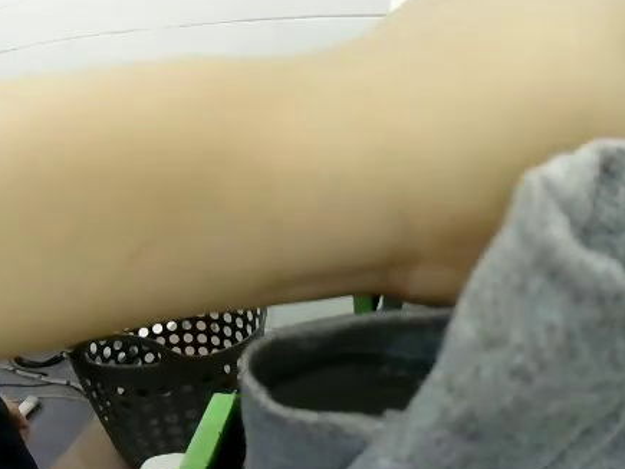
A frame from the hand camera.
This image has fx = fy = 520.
[request] What's the distance to pixel 203,43 from the camera position (m)?
[reply] 1.63 m
[request] Depth reading at pixel 72,66 (m)?
[reply] 1.74 m
[request] What is the distance between the camera and pixel 65,49 (m)?
[reply] 1.72 m
[request] Which lies at the greater depth: pixel 89,29 or pixel 84,468?
[reply] pixel 89,29
[request] Estimate how far from the lens pixel 326,36 is. I need it in m.
[reply] 1.56 m
